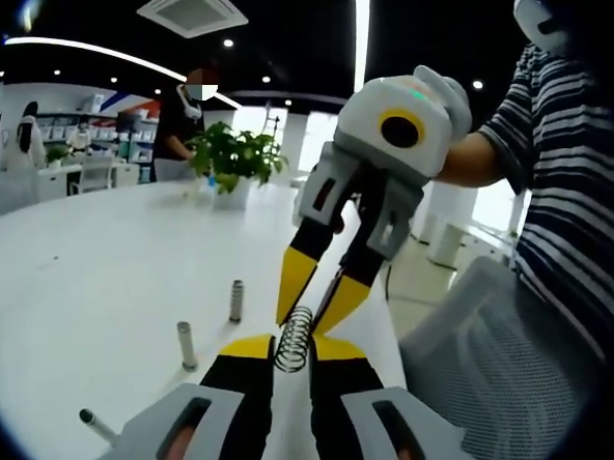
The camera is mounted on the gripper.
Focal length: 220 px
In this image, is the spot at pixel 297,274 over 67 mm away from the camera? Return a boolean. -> true
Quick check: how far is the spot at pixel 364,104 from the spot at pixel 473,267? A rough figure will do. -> 240 mm
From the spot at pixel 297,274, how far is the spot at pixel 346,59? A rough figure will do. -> 3974 mm
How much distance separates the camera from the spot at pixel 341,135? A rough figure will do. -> 135 mm
